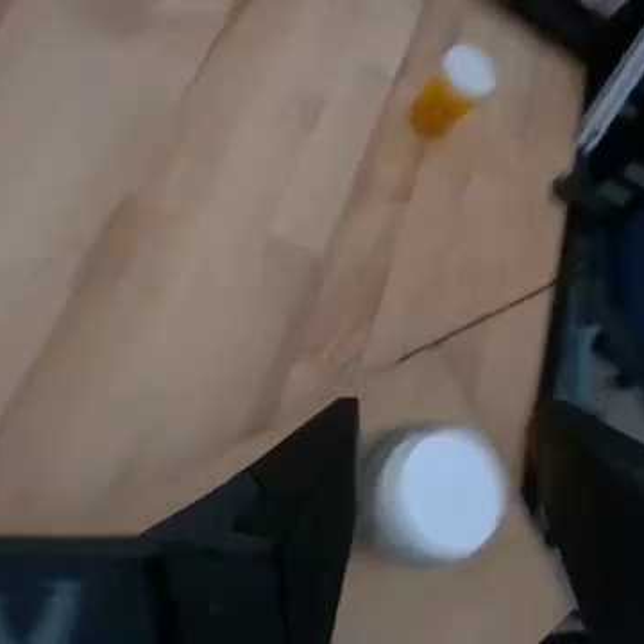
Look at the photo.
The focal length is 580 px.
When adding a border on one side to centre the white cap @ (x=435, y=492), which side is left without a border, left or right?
Left
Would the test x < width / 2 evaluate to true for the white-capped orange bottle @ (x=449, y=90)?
No
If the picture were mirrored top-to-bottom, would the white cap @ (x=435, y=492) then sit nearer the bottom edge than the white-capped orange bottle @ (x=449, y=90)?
No
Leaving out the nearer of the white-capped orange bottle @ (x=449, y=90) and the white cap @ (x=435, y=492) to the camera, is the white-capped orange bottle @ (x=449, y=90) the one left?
Yes
